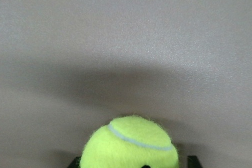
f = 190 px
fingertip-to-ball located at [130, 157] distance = 6 centimeters
